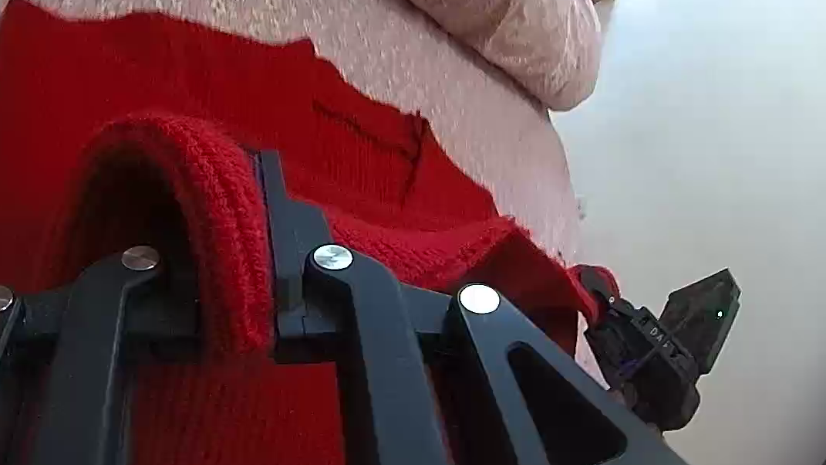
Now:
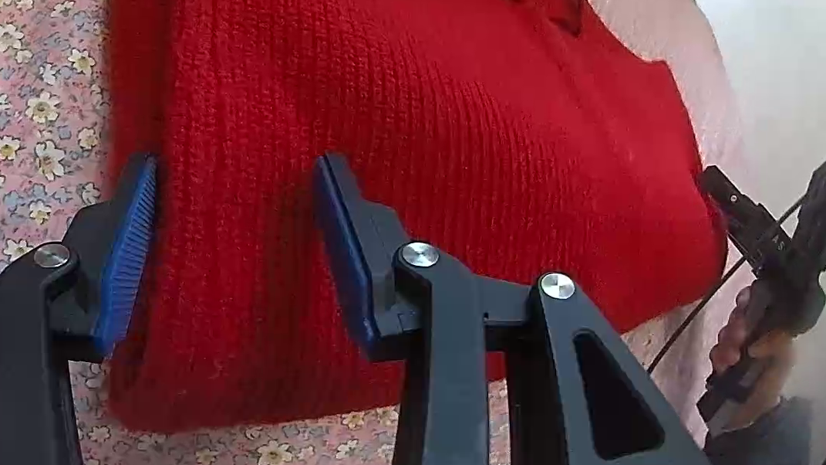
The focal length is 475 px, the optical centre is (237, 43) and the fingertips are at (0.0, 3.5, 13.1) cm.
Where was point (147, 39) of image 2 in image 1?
[17, 134]
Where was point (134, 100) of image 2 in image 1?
out of view
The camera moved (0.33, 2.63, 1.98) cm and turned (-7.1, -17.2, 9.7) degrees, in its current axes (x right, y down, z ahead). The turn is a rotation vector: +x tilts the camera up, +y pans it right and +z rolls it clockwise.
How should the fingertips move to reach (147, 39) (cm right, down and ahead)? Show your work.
Same point in image 1: (17, 134)
Lens distortion: too large to triangulate
Depth by eye ≈ 15.0 cm
Right of the camera = (x − centre x) × depth / focal length = (147 − 237) × 15.0 / 475 = -2.8 cm
Down from the camera = (y − centre y) × depth / focal length = (39 − 43) × 15.0 / 475 = -0.1 cm
Offset = (right, down, depth) − fingertips = (-2.8, -0.1, 15.0) − (0.0, 3.5, 13.1) = (-2.8, -3.6, 1.9) cm
Would closing now pinch that exact spot? no
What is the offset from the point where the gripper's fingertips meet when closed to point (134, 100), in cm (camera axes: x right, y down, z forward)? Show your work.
Same point in image 1: out of view, so can't triangulate
Depth by eye ≈ 14.2 cm
Right of the camera = (x − centre x) × depth / focal length = (134 − 237) × 14.2 / 475 = -3.1 cm
Down from the camera = (y − centre y) × depth / focal length = (100 − 43) × 14.2 / 475 = 1.7 cm
Offset = (right, down, depth) − fingertips = (-3.1, 1.7, 14.2) − (0.0, 3.5, 13.1) = (-3.1, -1.8, 1.1) cm
Would closing now pinch that exact spot? no
